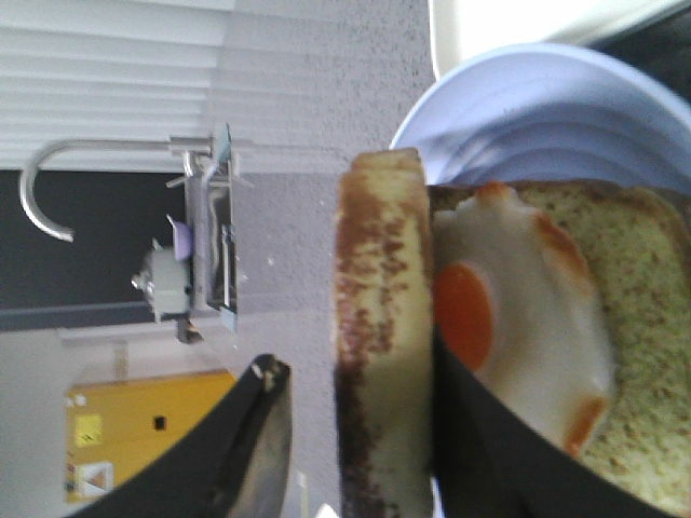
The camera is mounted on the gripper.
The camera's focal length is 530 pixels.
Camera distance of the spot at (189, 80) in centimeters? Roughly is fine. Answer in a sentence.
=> The range from the camera to the spot at (189, 80) is 114 cm.
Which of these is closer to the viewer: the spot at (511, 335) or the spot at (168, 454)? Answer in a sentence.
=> From the camera's viewpoint, the closer of the spot at (511, 335) and the spot at (168, 454) is the spot at (168, 454).
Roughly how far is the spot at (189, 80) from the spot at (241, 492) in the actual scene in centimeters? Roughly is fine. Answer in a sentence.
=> The 3D distance between the spot at (189, 80) and the spot at (241, 492) comes to 118 cm.
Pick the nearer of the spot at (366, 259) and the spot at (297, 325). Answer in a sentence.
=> Of the two, the spot at (366, 259) and the spot at (297, 325), the one nearest the camera is the spot at (366, 259).
